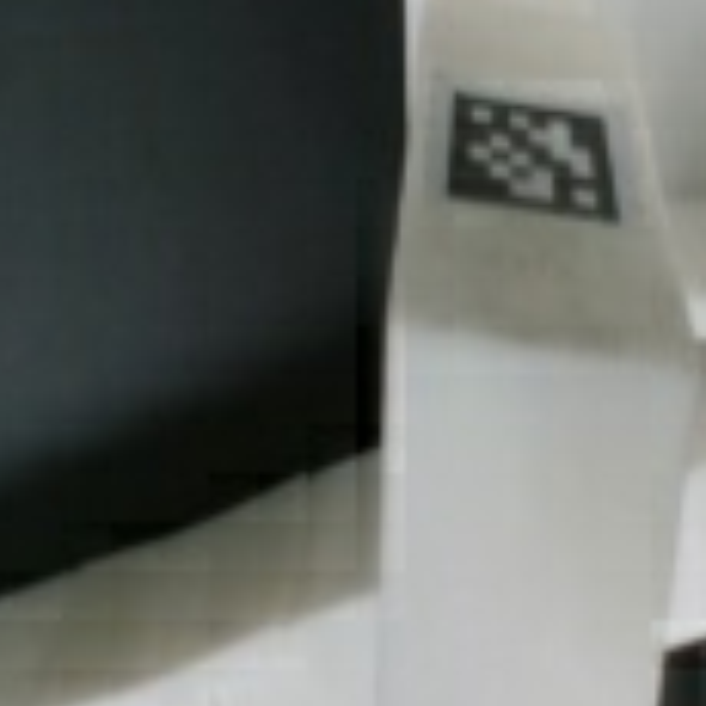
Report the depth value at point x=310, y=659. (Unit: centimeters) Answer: 17.8 centimeters
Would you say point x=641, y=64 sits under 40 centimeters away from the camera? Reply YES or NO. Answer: YES
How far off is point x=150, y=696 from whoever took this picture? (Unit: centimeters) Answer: 18.4 centimeters
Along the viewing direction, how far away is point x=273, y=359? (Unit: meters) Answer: 0.197 meters
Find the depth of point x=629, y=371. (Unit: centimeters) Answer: 9.0 centimeters
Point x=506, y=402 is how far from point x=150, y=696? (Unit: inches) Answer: 4.4 inches
